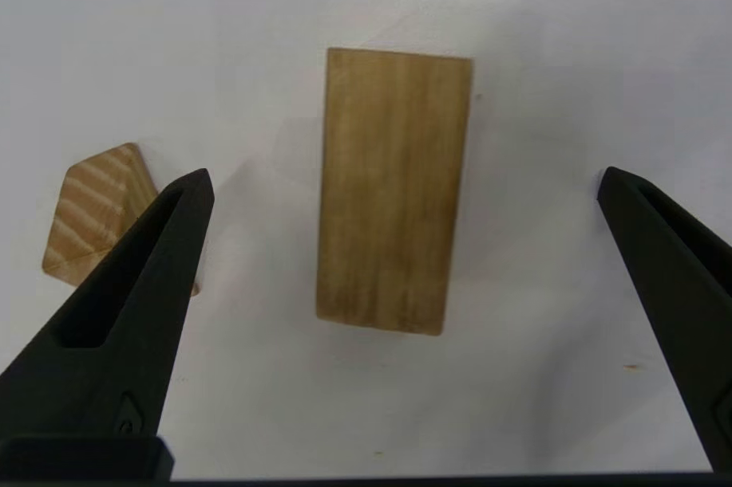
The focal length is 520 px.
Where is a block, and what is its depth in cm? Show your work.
Location: (397, 95)
Edges: (377, 327), (400, 53)
Size in pixels = sqrt((400 - 377)^2 + (327 - 53)^2) = 275 px
Physical size ≈ 5.8 cm
Distance from the camera = focal length * physical size / size in pixels = 520 * 5.8 / 275 = 11.0 cm
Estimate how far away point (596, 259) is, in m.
0.134
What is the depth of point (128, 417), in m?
0.075
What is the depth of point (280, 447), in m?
0.165
